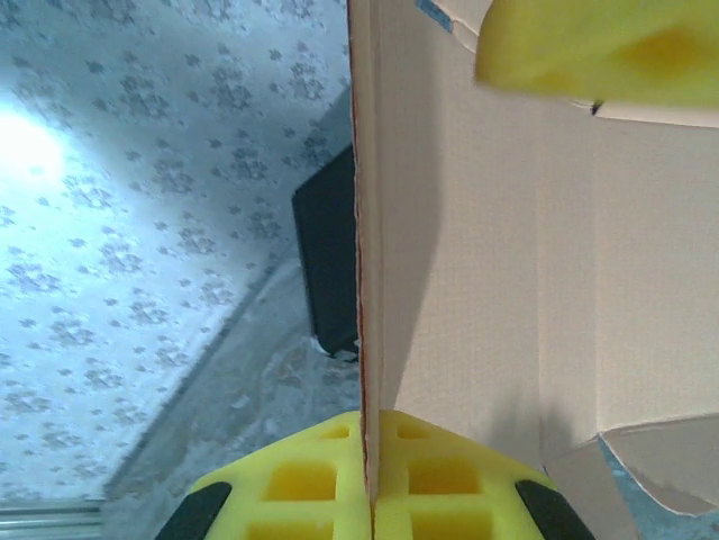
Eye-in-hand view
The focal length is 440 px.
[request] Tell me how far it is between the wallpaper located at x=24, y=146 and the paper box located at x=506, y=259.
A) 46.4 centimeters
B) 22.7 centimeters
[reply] A) 46.4 centimeters
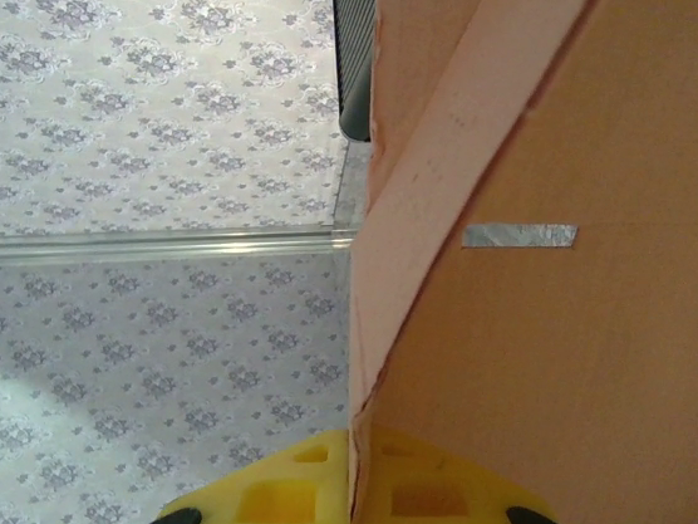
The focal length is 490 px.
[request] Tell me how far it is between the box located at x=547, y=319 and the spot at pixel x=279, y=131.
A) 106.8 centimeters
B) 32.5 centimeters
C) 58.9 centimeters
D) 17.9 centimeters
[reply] C) 58.9 centimeters
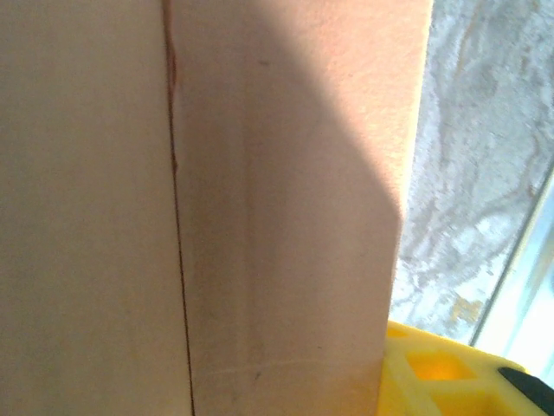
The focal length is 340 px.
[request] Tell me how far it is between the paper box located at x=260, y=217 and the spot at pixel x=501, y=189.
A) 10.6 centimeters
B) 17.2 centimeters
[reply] B) 17.2 centimeters
